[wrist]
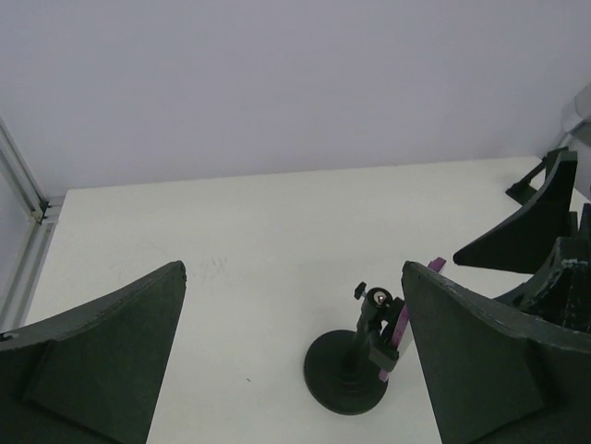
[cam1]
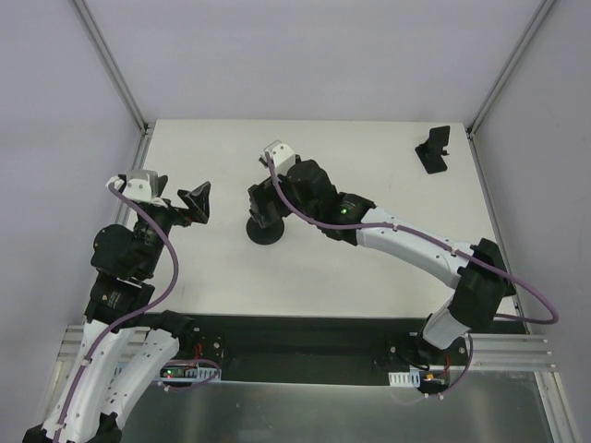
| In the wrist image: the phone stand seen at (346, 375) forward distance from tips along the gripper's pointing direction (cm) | 7 |
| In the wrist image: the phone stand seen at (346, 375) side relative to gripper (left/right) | right |
